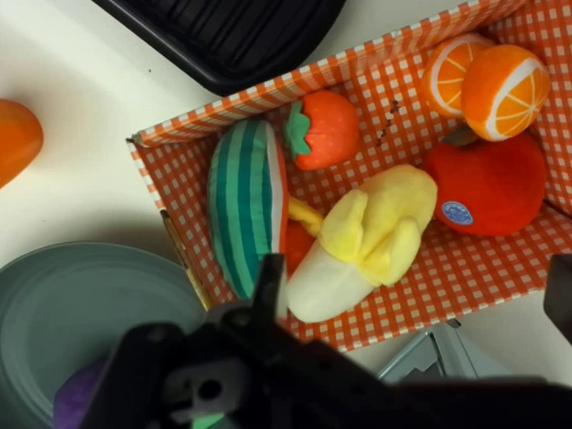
Which is closer: the half-peeled yellow banana @ (x=395, y=223), the grey round plate @ (x=41, y=299)? Answer: the half-peeled yellow banana
Which is closer: the surface at (x=150, y=262), the box @ (x=563, y=42)? Answer: the box @ (x=563, y=42)
Which is closer: the green striped watermelon slice @ (x=244, y=201), the surface at (x=111, y=108)? Answer: the green striped watermelon slice @ (x=244, y=201)
Which is closer: the surface at (x=41, y=404), the surface at (x=481, y=219)? Answer: the surface at (x=481, y=219)
Tell me the distance from the viewpoint to the surface at (x=267, y=128). I need it in cm. Answer: 33.4 centimetres
What is the distance between the camera and the surface at (x=497, y=26) (cm)? Answer: 31.7 centimetres
